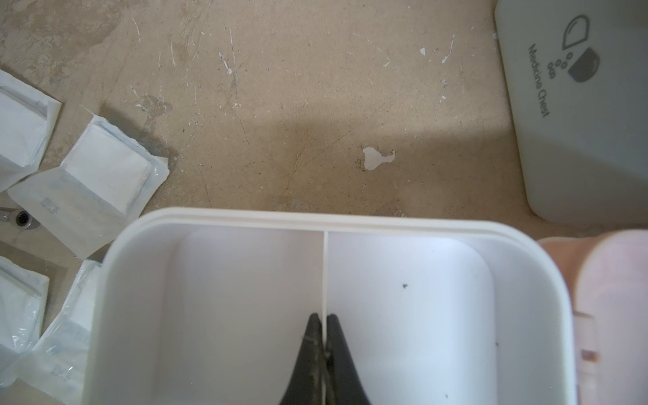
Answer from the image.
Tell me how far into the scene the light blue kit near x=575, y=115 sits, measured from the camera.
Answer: approx. 152 millimetres
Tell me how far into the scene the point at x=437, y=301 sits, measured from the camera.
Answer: approx. 104 millimetres
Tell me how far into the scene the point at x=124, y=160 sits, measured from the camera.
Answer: approx. 214 millimetres
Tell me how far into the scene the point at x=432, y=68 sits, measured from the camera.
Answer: approx. 219 millimetres
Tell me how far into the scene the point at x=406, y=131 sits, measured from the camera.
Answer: approx. 213 millimetres
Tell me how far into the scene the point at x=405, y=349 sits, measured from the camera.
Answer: approx. 107 millimetres
